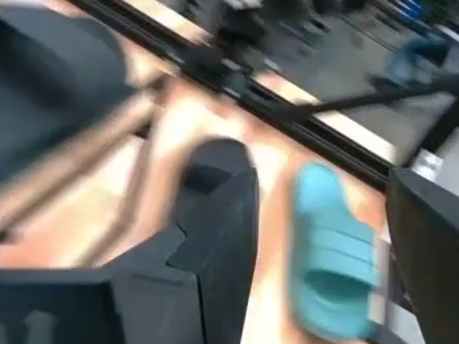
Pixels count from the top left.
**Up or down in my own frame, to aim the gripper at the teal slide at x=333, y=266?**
Down.

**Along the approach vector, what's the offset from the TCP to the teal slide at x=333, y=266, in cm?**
28.5 centimeters.

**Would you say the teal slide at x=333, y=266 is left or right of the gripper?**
Right.

